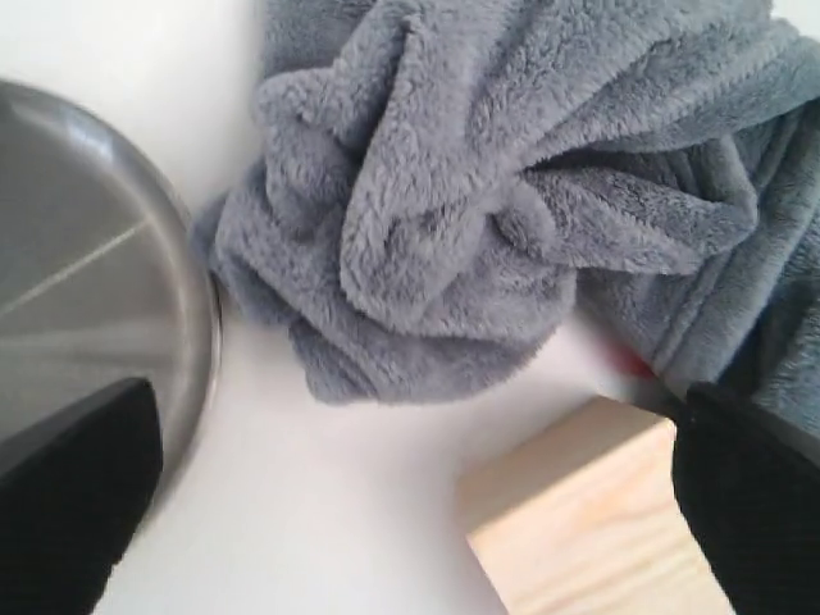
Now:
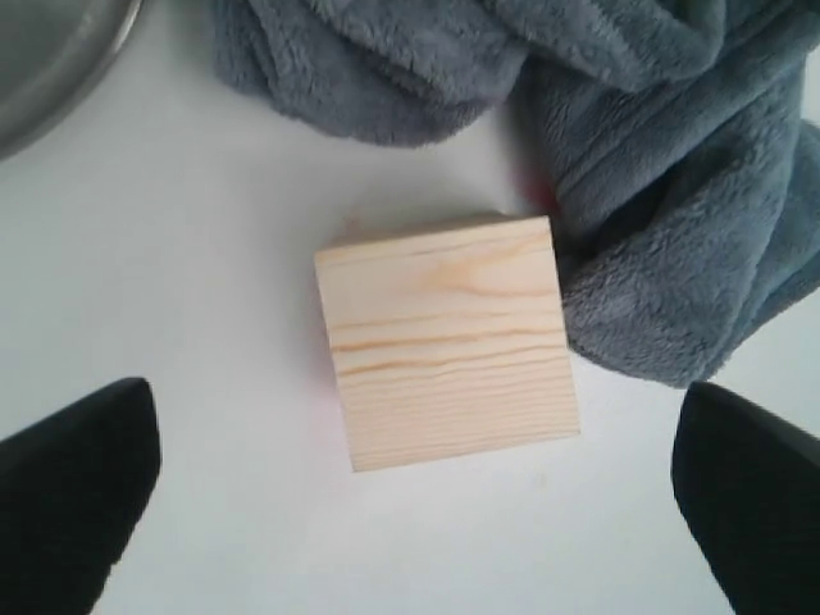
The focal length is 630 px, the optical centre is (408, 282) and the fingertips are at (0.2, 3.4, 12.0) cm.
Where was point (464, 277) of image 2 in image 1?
[615, 505]
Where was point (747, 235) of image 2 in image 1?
out of view
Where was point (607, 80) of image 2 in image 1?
[668, 272]
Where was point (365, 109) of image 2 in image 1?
[456, 376]
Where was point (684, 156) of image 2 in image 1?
[766, 303]
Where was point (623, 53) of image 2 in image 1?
[671, 246]
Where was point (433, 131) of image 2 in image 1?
[517, 361]
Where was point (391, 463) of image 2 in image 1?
out of view
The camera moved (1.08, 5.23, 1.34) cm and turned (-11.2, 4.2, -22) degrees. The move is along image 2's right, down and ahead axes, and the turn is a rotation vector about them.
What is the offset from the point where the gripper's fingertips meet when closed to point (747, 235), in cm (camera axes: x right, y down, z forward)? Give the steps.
In image 1: out of view, so can't triangulate
Depth ~ 21.6 cm
Right of the camera = (x - centre x) * depth / focal length = (747 - 408) * 21.6 / 630 = 11.6 cm
Down from the camera = (y - centre y) * depth / focal length = (235 - 282) * 21.6 / 630 = -1.6 cm
Offset = (right, down, depth) - fingertips = (11.6, -1.6, 21.6) - (0.2, 3.4, 12.0) = (11.4, -5.0, 9.6) cm
Would closing now pinch that exact spot? no
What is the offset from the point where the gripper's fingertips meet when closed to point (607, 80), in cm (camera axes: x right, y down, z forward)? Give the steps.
In image 1: (668, 272)
Lens distortion: small
Without the rotation = (668, 272) rotated by (11.2, -4.2, 22) degrees = (626, 241)
Parallax in y = 241 - 80 = 161 px
Pixels from centre = 241 - 282 = -41 px
Depth = (focal length * move down - pixels from centre * move ahead) / parallax = (630 * 5.23 - (-41) * 1.34) / 161 = (3294.9 - (-54.94)) / 161 = 3349.84 / 161 = 20.8 cm
Right of the camera = (x - centre x) * depth / focal length = (607 - 408) * 20.8 / 630 = 6.6 cm
Down from the camera = (y - centre y) * depth / focal length = (80 - 282) * 20.8 / 630 = -6.7 cm
Offset = (right, down, depth) - fingertips = (6.6, -6.7, 20.8) - (0.2, 3.4, 12.0) = (6.4, -10.1, 8.8) cm
Would closing now pinch that exact spot? no
